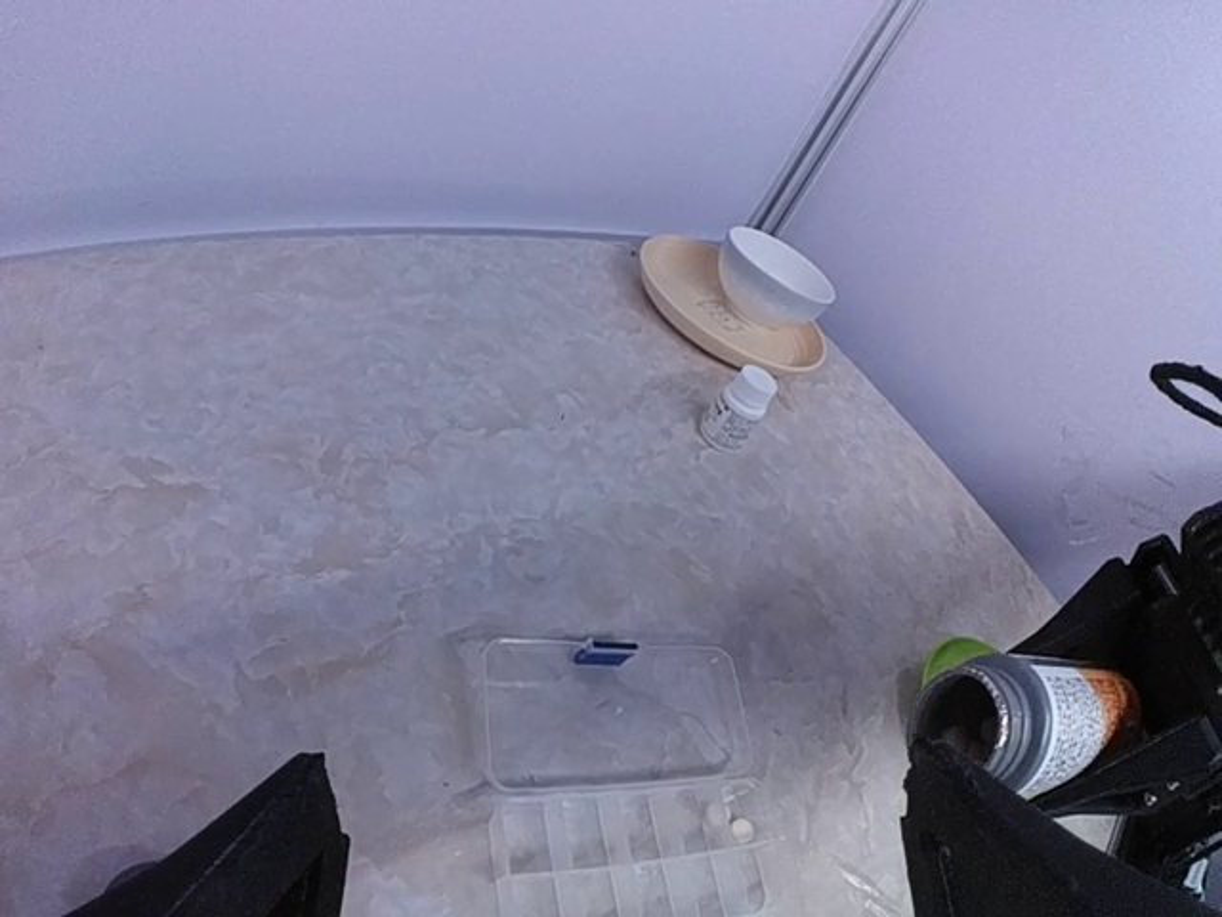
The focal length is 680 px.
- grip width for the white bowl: 4.2 inches.
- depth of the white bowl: 22.6 inches.
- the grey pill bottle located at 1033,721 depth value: 6.7 inches.
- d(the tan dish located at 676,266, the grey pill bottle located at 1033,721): 21.3 inches.
